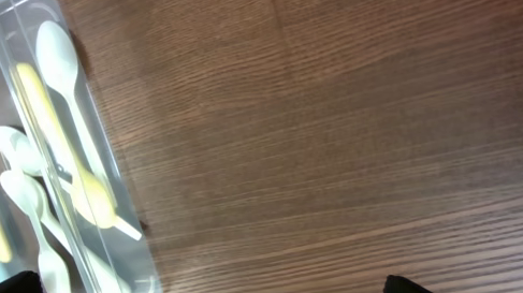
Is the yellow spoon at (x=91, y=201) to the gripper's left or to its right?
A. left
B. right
A
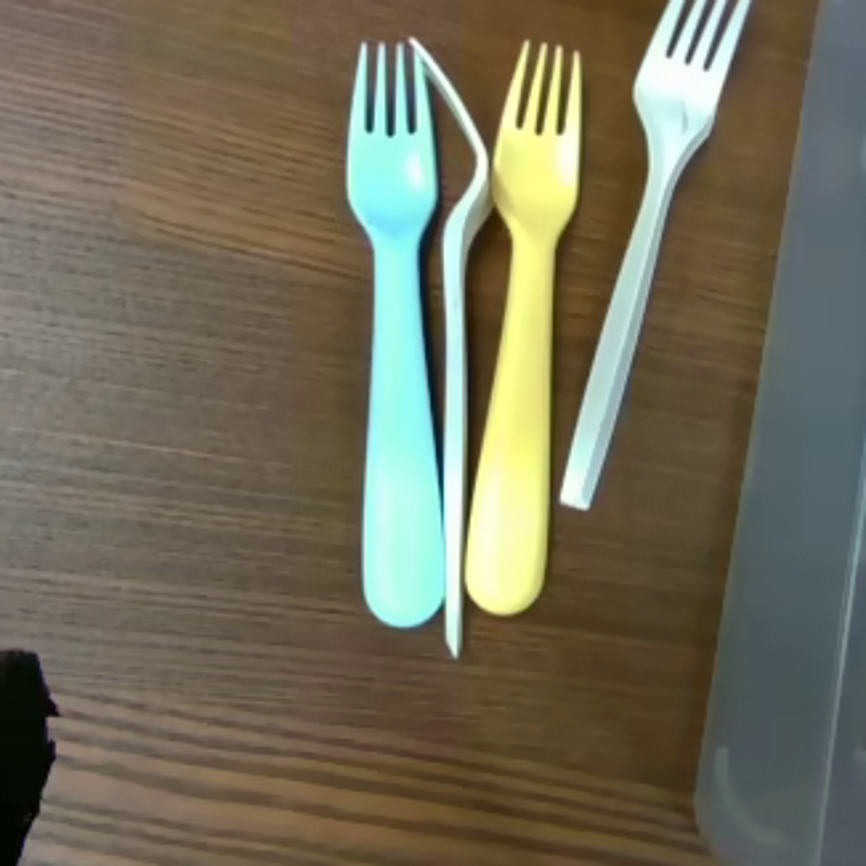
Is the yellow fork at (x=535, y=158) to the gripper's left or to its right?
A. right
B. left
A
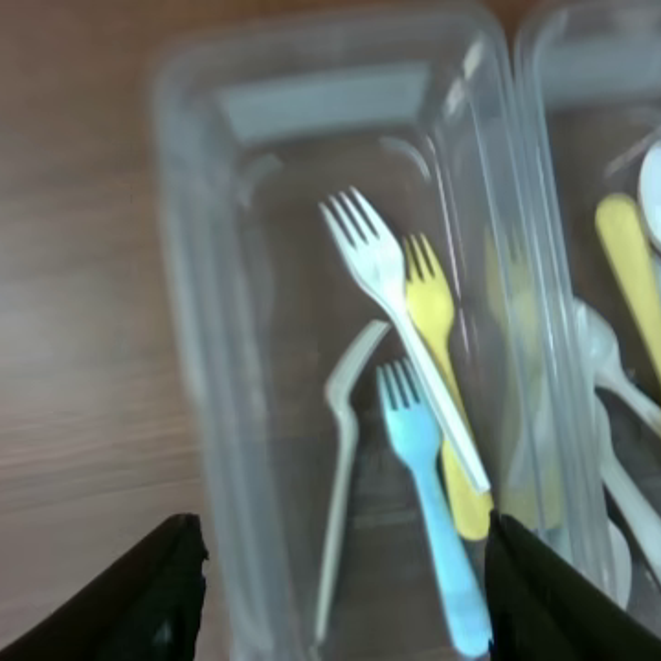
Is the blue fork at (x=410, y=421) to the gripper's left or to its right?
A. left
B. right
B
